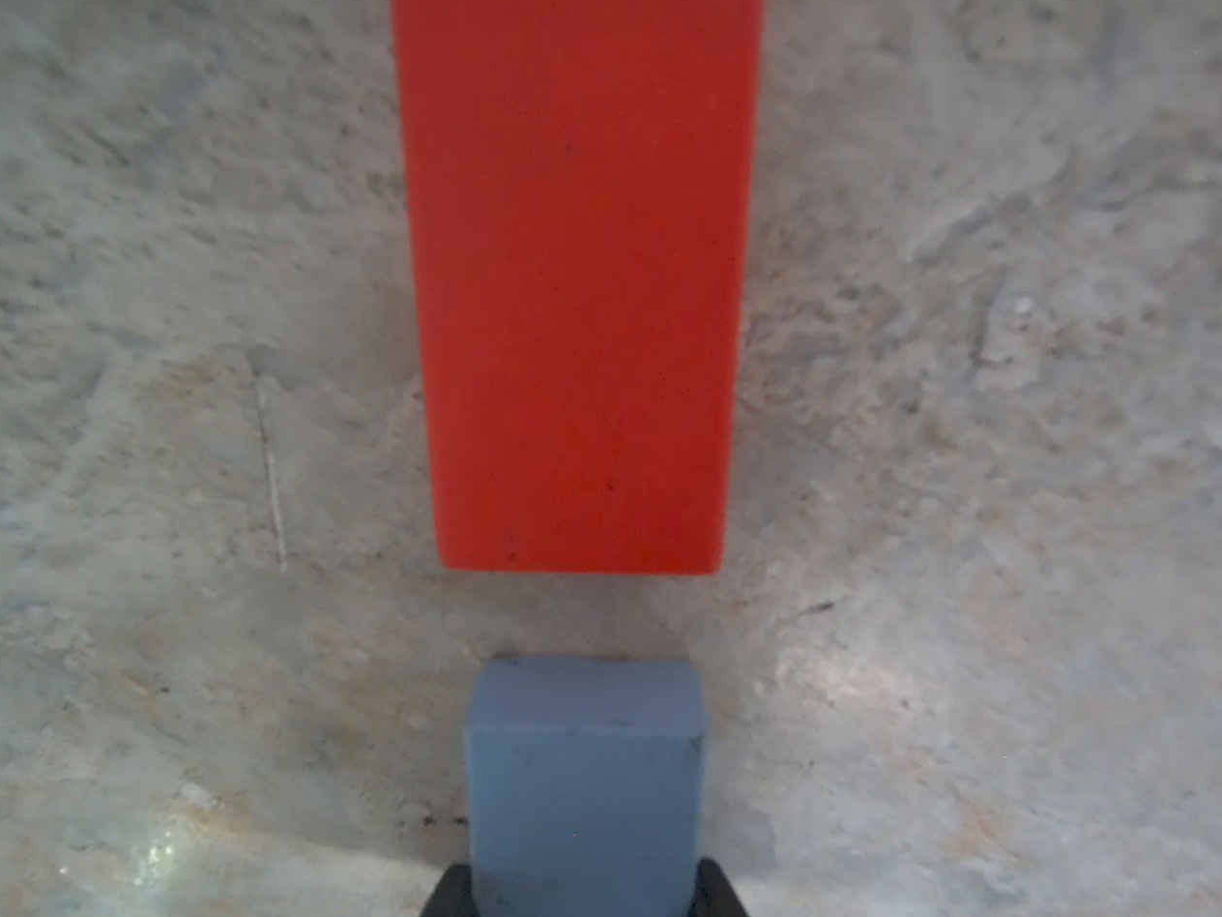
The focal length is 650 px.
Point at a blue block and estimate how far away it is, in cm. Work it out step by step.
Location: (583, 740)
Opposite edges: (472, 862), (695, 862)
Span in the image = 695 − 472 = 223 px
Physical span ≈ 2.7 cm
Depth = focal length × physical span / span in the image = 650 × 2.7 / 223 = 7.9 cm
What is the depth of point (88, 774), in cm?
9.5
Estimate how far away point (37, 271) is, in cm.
7.1
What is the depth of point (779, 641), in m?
0.08
